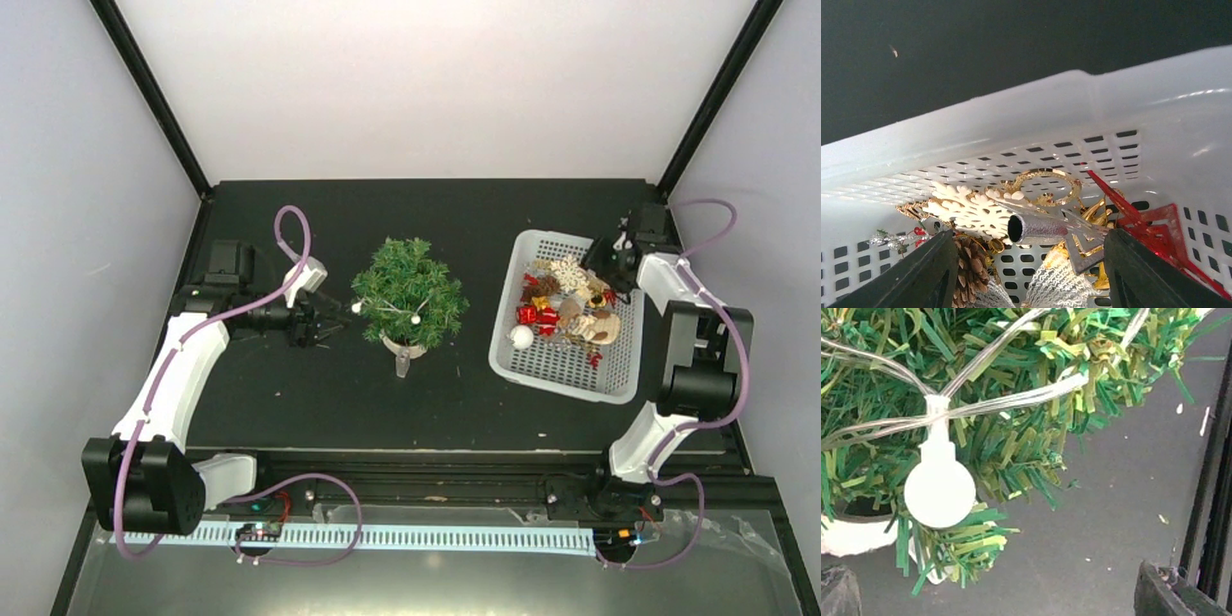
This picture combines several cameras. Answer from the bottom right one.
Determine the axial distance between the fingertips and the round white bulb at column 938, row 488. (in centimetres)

1.9 centimetres.

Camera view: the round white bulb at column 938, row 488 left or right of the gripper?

Left.

